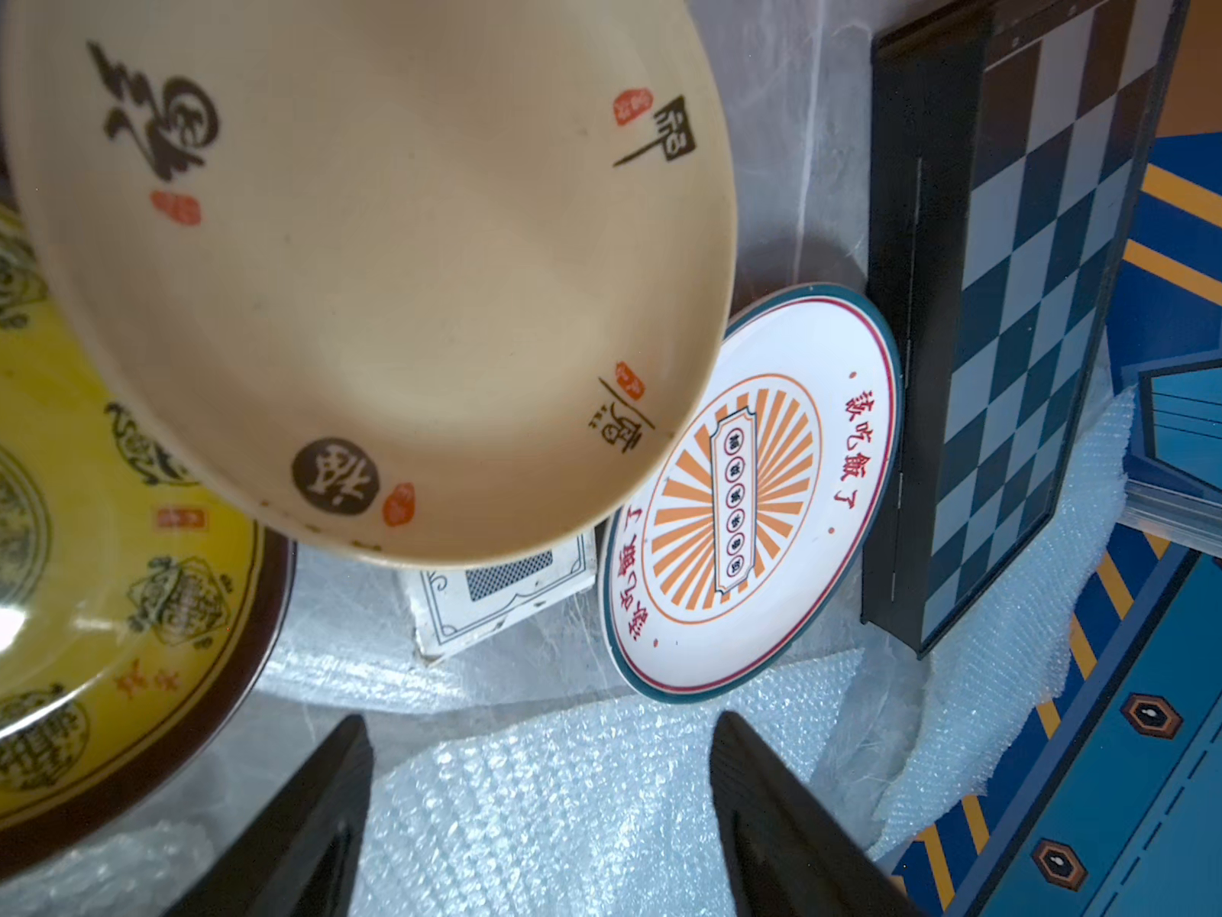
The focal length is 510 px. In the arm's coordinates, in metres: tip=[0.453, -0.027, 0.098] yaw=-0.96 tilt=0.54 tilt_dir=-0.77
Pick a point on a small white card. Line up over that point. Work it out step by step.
Small white card: at (467, 606)
Going straight down, the gripper lands at: (437, 572)
Offset right in the picture: about 0.007 m
Offset up in the picture: about -0.014 m
Picture right, in the arm's axes = (cos(yaw), sin(yaw)) = (cos(-0.96), sin(-0.96)) = (0.574, -0.819)
Picture up, in the arm's axes = (-sin(yaw), cos(yaw)) = (0.819, 0.574)
Move = offset right * picture right + offset up * picture up = 0.007 * (0.574, -0.819) + (-0.014) * (0.819, 0.574) = (-0.007, -0.014) m
Target = tip + move = (0.453, -0.027) + (-0.007, -0.014) = (0.446, -0.041) m
Distance to move = sqrt((-0.007)^2 + (-0.014)^2) = 0.016 m
Lined up already (within 0.02 m)? 0.016 < 0.02, so yes
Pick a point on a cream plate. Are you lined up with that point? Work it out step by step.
Cream plate: at (380, 221)
Going straight down, the gripper lands at: (437, 572)
Offset right in the picture: about -0.003 m
Offset up in the picture: about 0.085 m
Picture right, in the arm's axes = (cos(yaw), sin(yaw)) = (cos(-0.96), sin(-0.96)) = (0.574, -0.819)
Picture up, in the arm's axes = (-sin(yaw), cos(yaw)) = (0.819, 0.574)
Move = offset right * picture right + offset up * picture up = -0.003 * (0.574, -0.819) + 0.085 * (0.819, 0.574) = (0.068, 0.051) m
Target = tip + move = (0.453, -0.027) + (0.068, 0.051) = (0.521, 0.024) m
Distance to move = sqrt(0.068^2 + 0.051^2) = 0.085 m
Lined up (within 0.02 m)? 0.085 >= 0.02, so no
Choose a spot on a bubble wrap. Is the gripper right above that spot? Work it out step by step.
Bubble wrap: at (554, 816)
Going straight down, the gripper lands at: (437, 572)
Offset right in the picture: about 0.051 m
Offset up in the picture: about -0.157 m
Picture right, in the arm's axes = (cos(yaw), sin(yaw)) = (cos(-0.96), sin(-0.96)) = (0.574, -0.819)
Picture up, in the arm's axes = (-sin(yaw), cos(yaw)) = (0.819, 0.574)
Move = offset right * picture right + offset up * picture up = 0.051 * (0.574, -0.819) + (-0.157) * (0.819, 0.574) = (-0.099, -0.132) m
Target = tip + move = (0.453, -0.027) + (-0.099, -0.132) = (0.354, -0.159) m
Distance to move = sqrt((-0.099)^2 + (-0.132)^2) = 0.165 m
Lined up (within 0.02 m)? 0.165 >= 0.02, so no
